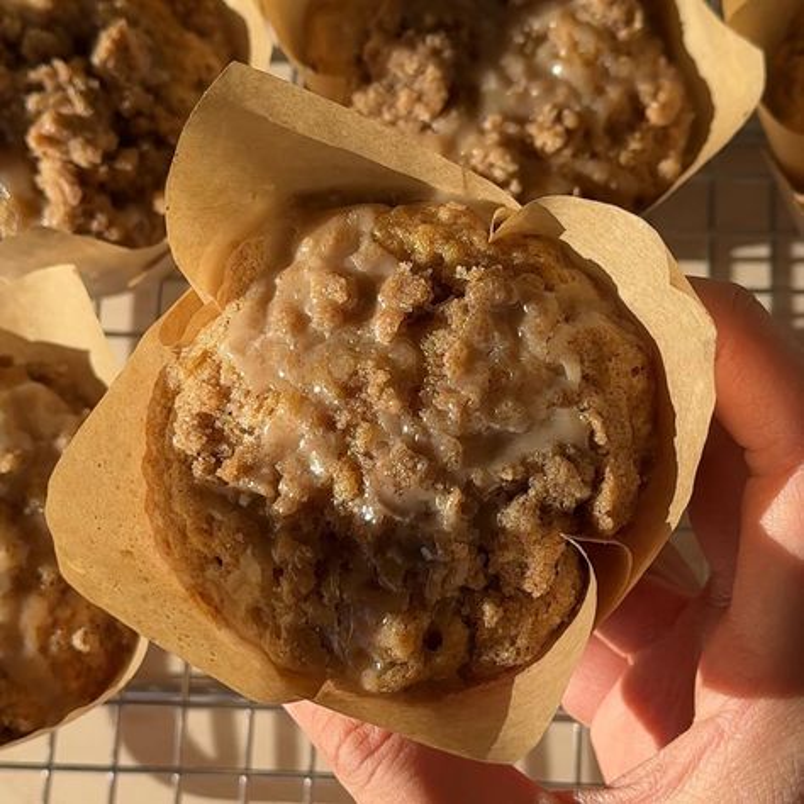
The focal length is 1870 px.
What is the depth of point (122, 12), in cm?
34.5
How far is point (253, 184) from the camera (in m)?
0.284
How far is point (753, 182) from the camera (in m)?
0.383
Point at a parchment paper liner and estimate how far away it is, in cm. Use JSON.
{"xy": [353, 172], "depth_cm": 28.4}
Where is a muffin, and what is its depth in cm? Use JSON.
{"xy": [397, 448], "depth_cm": 26.7}
